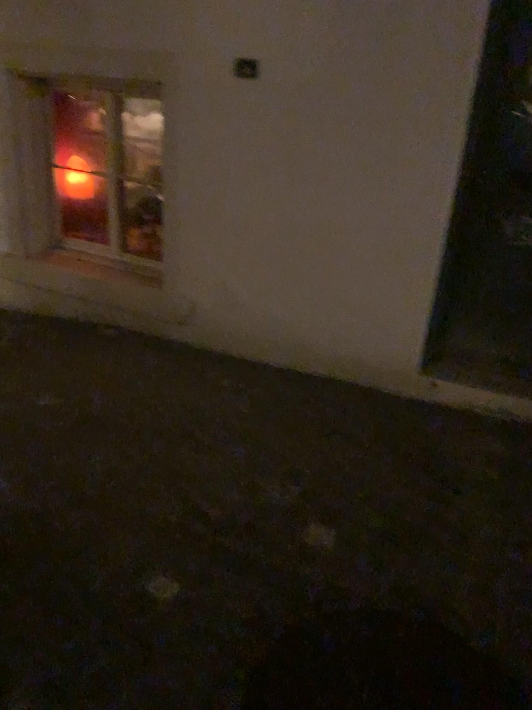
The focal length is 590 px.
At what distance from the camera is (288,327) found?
2.95 m

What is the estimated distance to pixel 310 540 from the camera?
6.21 ft

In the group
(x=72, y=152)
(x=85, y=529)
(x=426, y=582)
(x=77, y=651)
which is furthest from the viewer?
(x=72, y=152)

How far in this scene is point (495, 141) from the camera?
247 centimetres

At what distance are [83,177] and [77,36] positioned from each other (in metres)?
1.00

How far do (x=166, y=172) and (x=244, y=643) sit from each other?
2.23 meters

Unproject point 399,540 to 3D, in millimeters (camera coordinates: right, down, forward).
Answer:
(435, 628, 1902)

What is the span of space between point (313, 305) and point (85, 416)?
1.17 meters

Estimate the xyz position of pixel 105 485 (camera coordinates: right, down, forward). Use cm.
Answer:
(-58, 50, 211)

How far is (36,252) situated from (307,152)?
1969mm

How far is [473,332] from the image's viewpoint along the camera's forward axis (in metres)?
2.80

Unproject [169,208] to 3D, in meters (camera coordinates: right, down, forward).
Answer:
(-0.49, -0.72, 3.02)

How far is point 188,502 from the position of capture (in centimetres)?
204

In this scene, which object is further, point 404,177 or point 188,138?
point 188,138

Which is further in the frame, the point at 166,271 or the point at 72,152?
the point at 72,152

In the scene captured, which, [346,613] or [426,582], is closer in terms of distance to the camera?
[346,613]

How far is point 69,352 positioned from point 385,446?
1.72m

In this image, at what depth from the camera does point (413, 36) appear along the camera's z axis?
2270 mm

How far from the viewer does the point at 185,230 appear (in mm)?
3031

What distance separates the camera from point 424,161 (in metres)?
2.40

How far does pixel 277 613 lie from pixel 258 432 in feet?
2.95

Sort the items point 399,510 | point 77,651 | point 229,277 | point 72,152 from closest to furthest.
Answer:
point 77,651
point 399,510
point 229,277
point 72,152

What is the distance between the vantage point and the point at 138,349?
3133mm
